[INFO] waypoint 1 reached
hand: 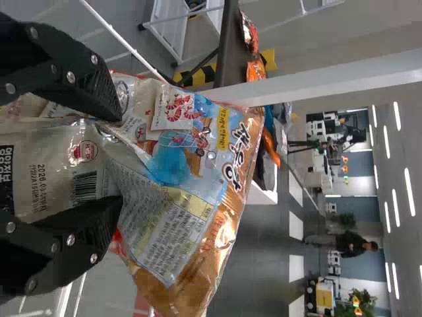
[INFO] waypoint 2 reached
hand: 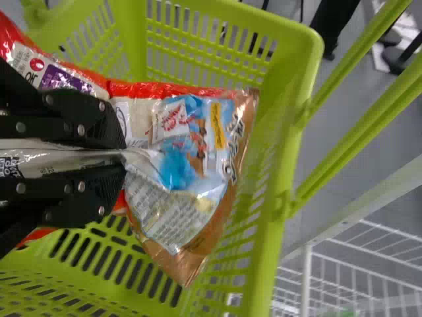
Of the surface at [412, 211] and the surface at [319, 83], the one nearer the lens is the surface at [412, 211].
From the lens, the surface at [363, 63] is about 194cm away.
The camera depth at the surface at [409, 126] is 162cm.
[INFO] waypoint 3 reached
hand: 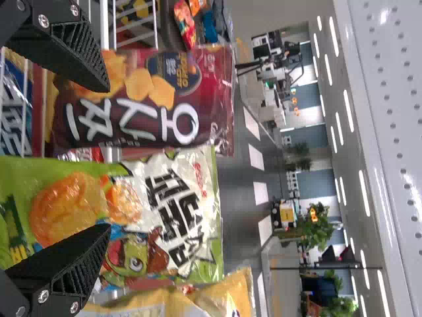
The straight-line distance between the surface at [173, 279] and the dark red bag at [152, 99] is 21cm.
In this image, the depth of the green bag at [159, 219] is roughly 27cm.
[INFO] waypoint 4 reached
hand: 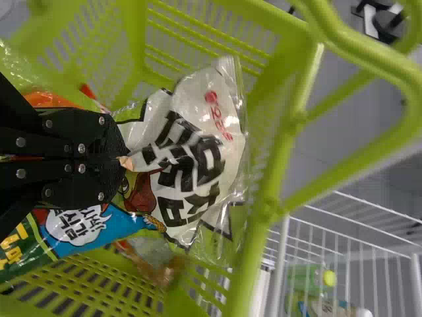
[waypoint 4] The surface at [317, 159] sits 136cm from the camera.
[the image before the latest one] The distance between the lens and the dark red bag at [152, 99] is 31cm.
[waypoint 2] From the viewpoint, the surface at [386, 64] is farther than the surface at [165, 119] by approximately 178cm.
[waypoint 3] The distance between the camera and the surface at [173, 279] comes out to 29cm.
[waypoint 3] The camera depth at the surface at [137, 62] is 31cm.
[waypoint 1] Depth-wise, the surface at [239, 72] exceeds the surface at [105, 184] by 101cm.
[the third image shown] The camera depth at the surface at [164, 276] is 28cm.
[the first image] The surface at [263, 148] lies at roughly 141cm from the camera.
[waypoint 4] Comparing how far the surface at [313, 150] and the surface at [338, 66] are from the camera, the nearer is the surface at [313, 150].
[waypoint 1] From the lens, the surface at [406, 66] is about 15cm away.
